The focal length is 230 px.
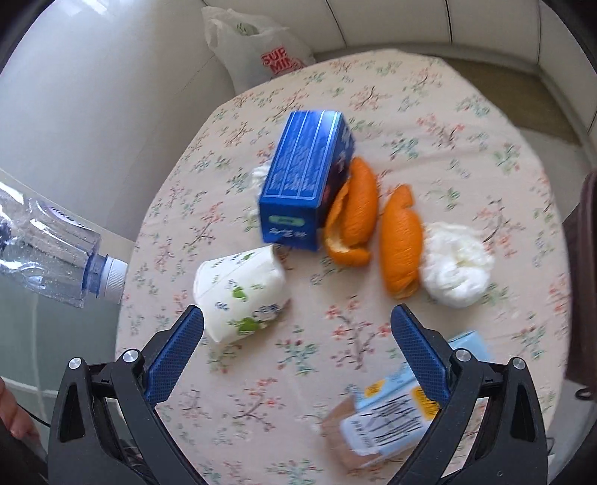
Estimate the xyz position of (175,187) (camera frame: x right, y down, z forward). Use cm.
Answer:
(-21.8, -9.8, 36.3)

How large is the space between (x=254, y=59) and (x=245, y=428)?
0.861 m

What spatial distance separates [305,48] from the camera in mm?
613

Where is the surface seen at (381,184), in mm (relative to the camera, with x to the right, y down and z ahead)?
(77, -54, 201)

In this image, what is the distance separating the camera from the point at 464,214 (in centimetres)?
15.8

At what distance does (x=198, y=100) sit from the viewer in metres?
0.577

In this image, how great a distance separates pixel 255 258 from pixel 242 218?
8.5 cm

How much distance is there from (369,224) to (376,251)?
0.078ft

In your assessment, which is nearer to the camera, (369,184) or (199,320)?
(199,320)

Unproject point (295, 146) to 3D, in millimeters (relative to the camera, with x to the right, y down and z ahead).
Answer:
(-3, -88, 200)

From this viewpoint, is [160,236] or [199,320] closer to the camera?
[199,320]

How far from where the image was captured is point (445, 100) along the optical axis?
0.651 ft

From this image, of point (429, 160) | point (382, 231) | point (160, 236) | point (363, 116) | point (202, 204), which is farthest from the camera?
point (160, 236)

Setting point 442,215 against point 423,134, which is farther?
point 423,134

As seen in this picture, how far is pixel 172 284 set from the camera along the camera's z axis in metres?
0.277

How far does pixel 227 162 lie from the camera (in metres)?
0.313

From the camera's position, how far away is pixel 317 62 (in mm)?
719

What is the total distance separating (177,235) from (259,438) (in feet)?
0.929

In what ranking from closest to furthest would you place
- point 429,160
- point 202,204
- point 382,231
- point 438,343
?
point 438,343 → point 382,231 → point 429,160 → point 202,204

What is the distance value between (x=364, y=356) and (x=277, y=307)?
0.082m

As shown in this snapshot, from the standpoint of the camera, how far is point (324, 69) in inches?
12.11

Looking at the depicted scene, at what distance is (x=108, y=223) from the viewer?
0.399 meters

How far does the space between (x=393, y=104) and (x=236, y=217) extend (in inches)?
9.22
